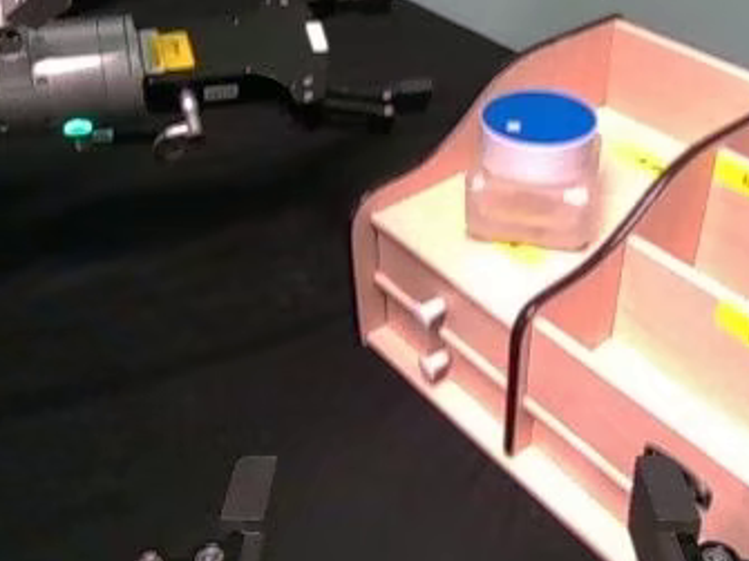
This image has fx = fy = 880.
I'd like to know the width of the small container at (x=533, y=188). 5.6 centimeters
